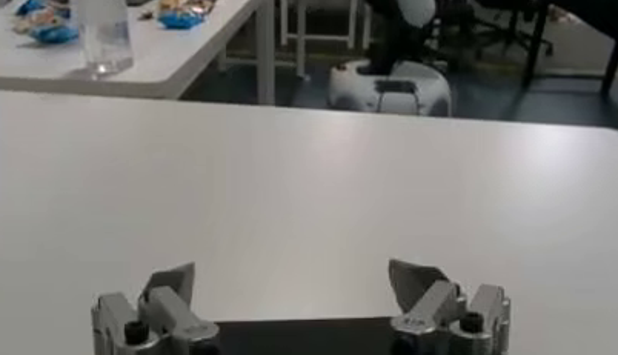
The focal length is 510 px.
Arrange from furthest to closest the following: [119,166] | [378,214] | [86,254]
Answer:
1. [119,166]
2. [378,214]
3. [86,254]

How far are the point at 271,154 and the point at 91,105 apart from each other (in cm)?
26.5

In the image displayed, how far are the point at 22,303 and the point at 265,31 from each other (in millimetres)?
1631

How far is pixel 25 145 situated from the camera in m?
0.543

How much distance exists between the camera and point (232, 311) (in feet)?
1.103

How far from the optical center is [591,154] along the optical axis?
1.825ft

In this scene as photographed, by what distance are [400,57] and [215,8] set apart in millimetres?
1408

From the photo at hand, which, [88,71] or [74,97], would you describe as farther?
[88,71]

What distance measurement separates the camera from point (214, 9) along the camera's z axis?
1160 millimetres

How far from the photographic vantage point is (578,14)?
237.3cm

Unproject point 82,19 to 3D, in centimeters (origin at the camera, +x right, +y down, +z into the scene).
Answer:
(-32.0, -22.3, 72.1)

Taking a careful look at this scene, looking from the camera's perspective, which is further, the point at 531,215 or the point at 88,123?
the point at 88,123

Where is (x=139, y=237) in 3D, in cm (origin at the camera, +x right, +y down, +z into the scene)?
(-13.6, 4.8, 40.3)

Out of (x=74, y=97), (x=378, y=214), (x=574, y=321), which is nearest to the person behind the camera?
(x=574, y=321)

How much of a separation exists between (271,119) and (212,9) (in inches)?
25.74

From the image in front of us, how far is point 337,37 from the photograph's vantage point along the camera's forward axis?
12.564 feet

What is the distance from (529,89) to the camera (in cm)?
306.7

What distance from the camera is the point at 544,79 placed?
3226 mm

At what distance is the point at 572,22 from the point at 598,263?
14.541 ft

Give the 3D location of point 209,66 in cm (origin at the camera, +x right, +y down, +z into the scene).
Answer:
(-65.5, -72.7, 338.5)

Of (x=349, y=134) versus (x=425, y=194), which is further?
(x=349, y=134)

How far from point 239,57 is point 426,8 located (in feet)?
5.502

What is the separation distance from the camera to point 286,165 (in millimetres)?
514
